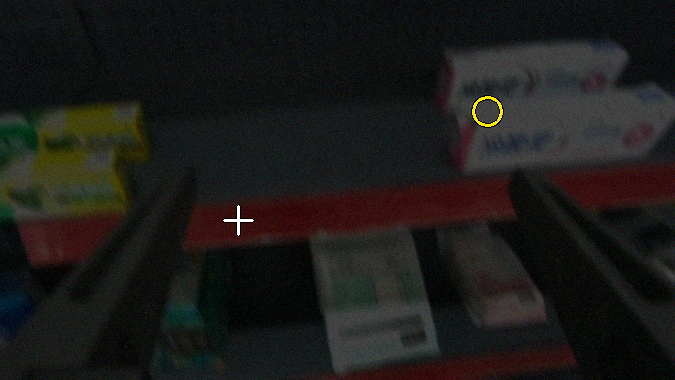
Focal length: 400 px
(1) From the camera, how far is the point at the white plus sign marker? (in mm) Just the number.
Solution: 351
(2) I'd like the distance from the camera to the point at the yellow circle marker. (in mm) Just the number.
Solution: 347
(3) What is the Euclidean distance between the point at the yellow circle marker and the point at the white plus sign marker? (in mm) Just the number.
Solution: 233
